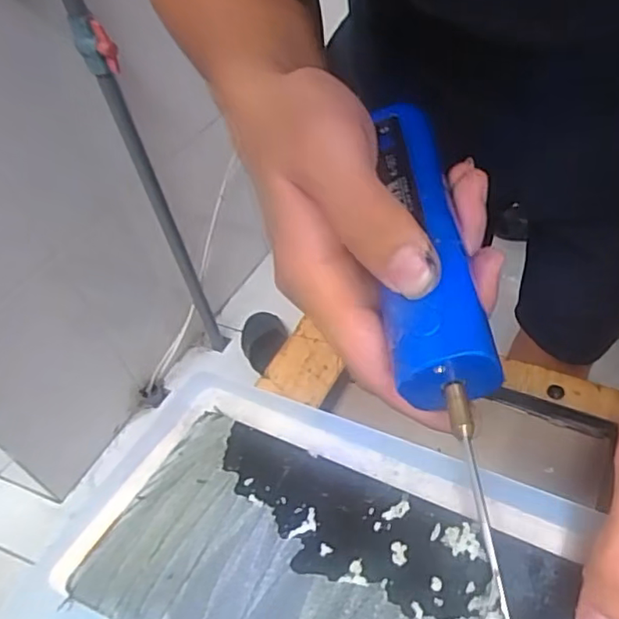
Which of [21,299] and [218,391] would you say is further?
[21,299]

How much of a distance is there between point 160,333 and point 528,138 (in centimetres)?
91.7

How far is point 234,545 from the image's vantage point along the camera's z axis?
0.183 m

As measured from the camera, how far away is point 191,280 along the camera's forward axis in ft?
4.076

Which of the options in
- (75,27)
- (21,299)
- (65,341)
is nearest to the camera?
(75,27)

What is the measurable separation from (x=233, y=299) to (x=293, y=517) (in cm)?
121.8

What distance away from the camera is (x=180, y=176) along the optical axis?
3.634 feet

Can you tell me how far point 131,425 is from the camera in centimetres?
122.9

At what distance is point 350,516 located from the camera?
0.183 meters

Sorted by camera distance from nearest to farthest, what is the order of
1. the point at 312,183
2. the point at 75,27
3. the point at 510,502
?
the point at 510,502 → the point at 312,183 → the point at 75,27

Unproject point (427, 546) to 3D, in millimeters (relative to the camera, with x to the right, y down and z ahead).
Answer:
(36, 72, 171)

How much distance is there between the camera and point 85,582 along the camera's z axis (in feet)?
0.594

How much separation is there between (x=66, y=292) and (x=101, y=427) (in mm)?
291

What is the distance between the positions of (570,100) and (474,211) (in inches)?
11.33

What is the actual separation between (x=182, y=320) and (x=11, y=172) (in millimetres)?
455

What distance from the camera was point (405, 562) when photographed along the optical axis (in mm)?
169

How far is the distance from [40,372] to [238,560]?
94.8 centimetres

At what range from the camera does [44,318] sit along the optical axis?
1014 mm

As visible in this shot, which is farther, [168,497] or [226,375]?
[226,375]

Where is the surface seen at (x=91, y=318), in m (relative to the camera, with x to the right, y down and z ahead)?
(-0.362, 0.021, 1.100)

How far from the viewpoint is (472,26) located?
0.449 metres

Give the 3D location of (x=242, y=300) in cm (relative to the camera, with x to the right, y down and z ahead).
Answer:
(-14.3, -1.5, 141.0)

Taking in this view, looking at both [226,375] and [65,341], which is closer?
[65,341]
